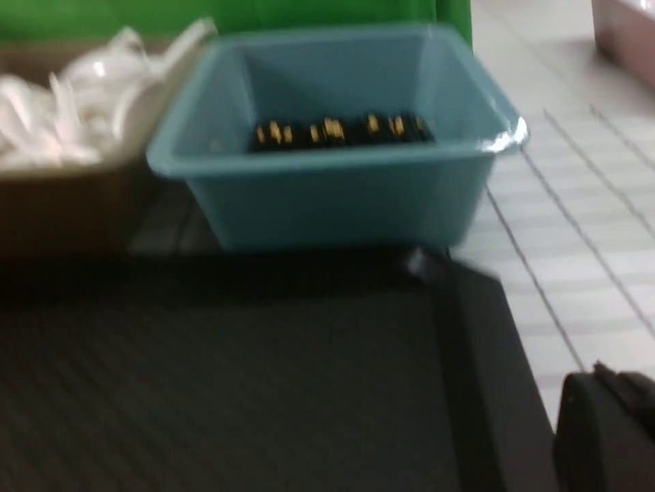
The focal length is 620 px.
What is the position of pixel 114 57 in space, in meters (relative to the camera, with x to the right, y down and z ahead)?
(-0.191, -0.171, 0.584)

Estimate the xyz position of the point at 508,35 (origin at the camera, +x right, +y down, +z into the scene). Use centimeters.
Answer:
(26.9, -31.3, 90.9)

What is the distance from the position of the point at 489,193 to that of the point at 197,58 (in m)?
0.282

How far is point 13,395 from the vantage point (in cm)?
34.6

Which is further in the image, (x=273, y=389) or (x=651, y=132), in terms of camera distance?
(x=651, y=132)

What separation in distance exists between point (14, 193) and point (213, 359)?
15.8cm

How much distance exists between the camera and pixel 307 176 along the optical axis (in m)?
0.364

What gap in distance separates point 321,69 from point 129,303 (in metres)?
0.308

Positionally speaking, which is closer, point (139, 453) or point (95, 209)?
point (139, 453)

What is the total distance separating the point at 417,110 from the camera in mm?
615

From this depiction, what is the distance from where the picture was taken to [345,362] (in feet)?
1.140

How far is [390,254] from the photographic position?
0.411 metres

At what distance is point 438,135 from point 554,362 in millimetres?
280

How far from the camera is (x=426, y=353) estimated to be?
1.148ft

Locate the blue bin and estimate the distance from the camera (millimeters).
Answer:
[339, 184], 371 millimeters

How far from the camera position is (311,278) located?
412mm

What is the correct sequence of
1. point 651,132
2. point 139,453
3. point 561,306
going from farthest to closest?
1. point 651,132
2. point 561,306
3. point 139,453

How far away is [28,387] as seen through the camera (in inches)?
13.83
